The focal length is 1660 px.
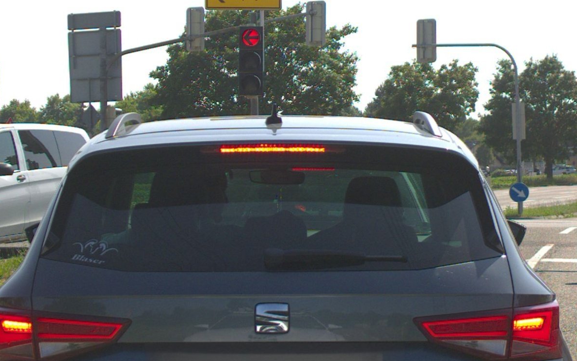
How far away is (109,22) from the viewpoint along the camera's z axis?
2086 inches

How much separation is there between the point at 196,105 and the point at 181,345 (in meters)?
64.5

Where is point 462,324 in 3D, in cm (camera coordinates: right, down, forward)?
(46, 37, 435)

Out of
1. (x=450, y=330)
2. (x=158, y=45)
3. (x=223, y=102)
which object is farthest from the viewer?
(x=223, y=102)

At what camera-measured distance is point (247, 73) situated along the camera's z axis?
6791 centimetres

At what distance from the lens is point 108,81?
53.0 metres

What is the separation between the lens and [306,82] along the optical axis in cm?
7263

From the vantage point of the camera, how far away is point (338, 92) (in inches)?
2679

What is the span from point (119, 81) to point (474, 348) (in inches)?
1909

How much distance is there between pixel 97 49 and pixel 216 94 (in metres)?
19.6

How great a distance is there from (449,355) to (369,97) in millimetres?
66451

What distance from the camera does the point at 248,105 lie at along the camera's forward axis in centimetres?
6745

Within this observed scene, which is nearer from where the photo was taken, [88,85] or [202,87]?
[88,85]

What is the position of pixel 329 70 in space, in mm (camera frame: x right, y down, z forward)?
(1674, -4497, 67984)

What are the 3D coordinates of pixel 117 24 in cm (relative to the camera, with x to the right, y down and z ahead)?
(-543, -493, 5277)

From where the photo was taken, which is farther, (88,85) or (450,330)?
(88,85)

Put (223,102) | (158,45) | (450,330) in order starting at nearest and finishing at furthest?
(450,330) → (158,45) → (223,102)

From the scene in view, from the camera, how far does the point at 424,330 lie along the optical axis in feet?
14.3

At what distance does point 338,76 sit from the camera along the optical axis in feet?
223

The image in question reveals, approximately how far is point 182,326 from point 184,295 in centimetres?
10

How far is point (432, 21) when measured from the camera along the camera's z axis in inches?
2035

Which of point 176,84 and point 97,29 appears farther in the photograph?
point 176,84

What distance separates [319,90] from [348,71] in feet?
5.02
